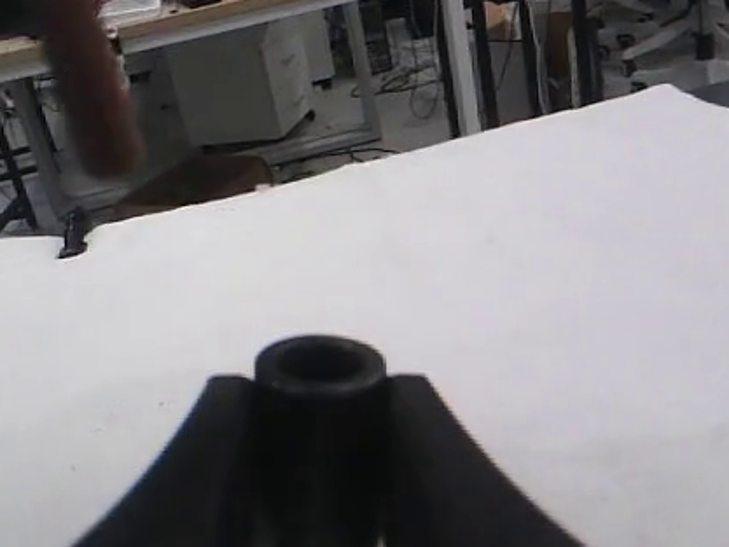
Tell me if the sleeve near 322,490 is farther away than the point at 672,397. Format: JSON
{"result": false}
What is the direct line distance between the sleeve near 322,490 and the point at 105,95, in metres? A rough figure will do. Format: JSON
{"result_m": 0.06}
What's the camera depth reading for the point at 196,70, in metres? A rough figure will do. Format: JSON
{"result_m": 3.22}
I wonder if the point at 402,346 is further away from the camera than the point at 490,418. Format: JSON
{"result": true}
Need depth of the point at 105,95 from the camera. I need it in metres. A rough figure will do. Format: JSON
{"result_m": 0.12}
